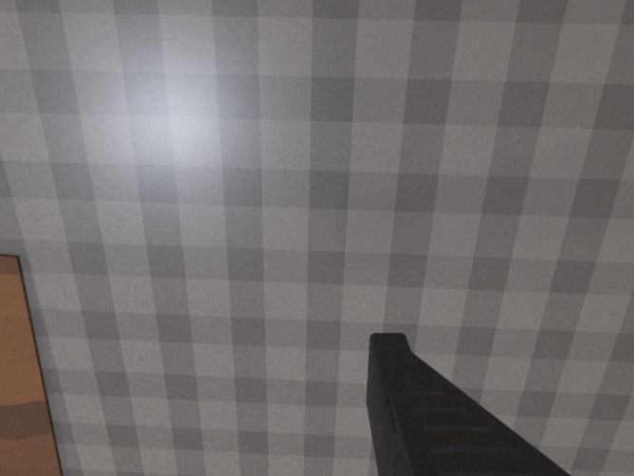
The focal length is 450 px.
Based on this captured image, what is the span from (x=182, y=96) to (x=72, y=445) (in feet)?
0.438

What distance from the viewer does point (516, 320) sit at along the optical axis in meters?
0.136

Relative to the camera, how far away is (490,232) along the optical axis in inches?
4.94

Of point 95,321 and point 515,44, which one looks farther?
point 95,321

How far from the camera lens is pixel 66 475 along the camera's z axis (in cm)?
17.0

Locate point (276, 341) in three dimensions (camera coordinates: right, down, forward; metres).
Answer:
(-0.013, 0.033, 0.142)

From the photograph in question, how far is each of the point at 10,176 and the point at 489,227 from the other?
0.132 m

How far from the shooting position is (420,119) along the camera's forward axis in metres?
0.114

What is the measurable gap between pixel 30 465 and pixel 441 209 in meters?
0.173

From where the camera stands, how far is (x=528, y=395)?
14.7 cm

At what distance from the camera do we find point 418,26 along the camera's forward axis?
106mm

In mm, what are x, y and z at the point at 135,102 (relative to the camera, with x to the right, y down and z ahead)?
(-46, -34, 115)

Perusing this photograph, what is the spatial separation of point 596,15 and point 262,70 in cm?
7.8

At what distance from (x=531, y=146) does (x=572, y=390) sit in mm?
83

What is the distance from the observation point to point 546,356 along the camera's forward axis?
14.1 centimetres

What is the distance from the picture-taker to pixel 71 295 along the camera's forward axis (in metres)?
0.138

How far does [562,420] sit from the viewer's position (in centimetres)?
15.1

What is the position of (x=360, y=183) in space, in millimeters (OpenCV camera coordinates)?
(12, -15, 121)

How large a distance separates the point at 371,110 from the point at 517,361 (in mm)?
90
